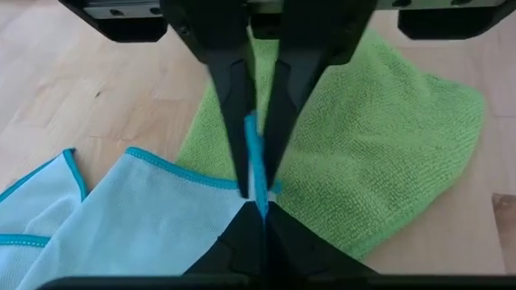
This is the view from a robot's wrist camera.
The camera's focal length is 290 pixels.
Prompt: If the robot grabbed at the view's centre and missed the green towel at (386,135), which way should the next attempt move, right or left?
Response: Right.

Prompt: If this photo were printed across a two-page spread, which page would the green towel at (386,135) be on, right or left?
Response: Right.

Prompt: To back away from the light blue towel at (148,222), should the gripper move toward the left or right side of the image?
Response: Right.

